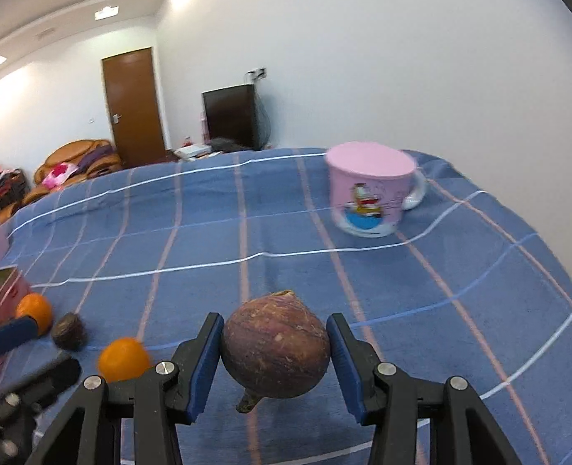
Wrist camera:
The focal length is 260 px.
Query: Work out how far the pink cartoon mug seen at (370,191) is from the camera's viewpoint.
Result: 240 millimetres
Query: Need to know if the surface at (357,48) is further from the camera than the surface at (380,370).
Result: yes
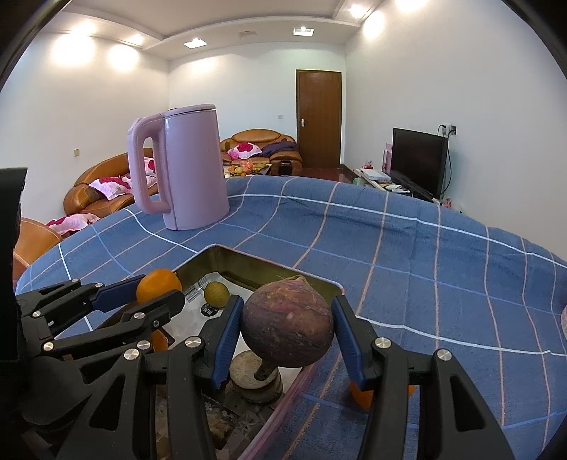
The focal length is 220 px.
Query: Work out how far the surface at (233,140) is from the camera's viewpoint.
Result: 3425 millimetres
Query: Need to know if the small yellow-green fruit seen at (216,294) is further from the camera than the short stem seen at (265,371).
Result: yes
